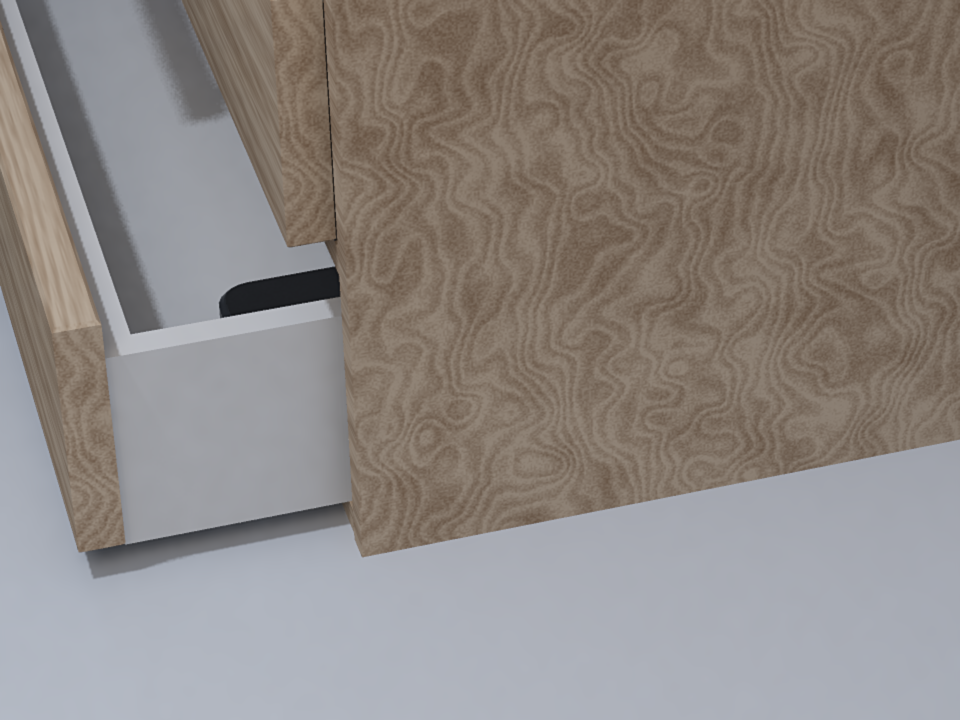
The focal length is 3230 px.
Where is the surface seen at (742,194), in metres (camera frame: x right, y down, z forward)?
(0.064, -0.040, 0.788)

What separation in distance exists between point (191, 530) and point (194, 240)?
0.128 m

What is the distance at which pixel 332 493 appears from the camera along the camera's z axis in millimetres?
823

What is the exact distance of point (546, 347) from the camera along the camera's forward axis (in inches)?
31.41

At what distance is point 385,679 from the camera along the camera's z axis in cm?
78.2

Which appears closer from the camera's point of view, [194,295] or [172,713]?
[172,713]

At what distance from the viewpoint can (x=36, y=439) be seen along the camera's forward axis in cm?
86.3

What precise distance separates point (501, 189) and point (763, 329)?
0.287 feet

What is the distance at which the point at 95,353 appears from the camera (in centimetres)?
77.6

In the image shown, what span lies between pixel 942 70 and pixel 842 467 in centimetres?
11.8

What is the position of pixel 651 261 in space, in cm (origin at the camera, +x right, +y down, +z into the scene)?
(4.2, -2.4, 79.2)

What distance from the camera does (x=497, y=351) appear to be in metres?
0.794

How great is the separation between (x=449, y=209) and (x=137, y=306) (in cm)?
15.6

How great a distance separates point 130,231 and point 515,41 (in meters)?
0.212

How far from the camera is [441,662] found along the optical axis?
0.786 m

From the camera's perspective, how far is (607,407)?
0.814 m

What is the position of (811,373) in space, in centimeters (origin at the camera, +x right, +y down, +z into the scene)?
(8.5, 0.3, 82.7)

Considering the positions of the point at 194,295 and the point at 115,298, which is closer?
the point at 115,298

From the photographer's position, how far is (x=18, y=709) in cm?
77.6

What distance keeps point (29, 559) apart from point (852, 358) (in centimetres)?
21.6
